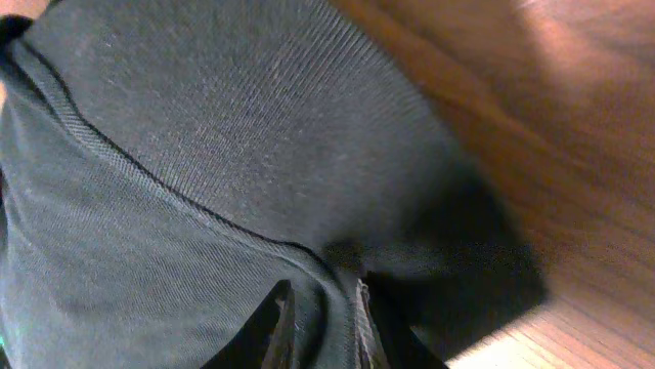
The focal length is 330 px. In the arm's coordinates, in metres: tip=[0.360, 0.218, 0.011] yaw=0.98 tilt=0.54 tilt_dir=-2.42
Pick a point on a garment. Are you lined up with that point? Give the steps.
Garment: pixel (232, 158)
Spot straight below the gripper: (345, 281)
Error right in the picture ≈ -0.043 m
Error up in the picture ≈ 0.035 m
Picture right, in the arm's axes = (cos(yaw), sin(yaw)) = (cos(0.98), sin(0.98)) = (0.557, 0.830)
Picture up, in the arm's axes = (-sin(yaw), cos(yaw)) = (-0.830, 0.557)
Move = error right × picture right + error up × picture up = -0.043 × (0.557, 0.830) + 0.035 × (-0.830, 0.557) = (-0.053, -0.016) m
Goal = tip + move = (0.360, 0.218) + (-0.053, -0.016) = (0.307, 0.202) m
Length of the move = √((-0.053)² + (-0.016)²) = 0.055 m
Lined up (within 0.02 m)? 0.055 ≥ 0.02, so no
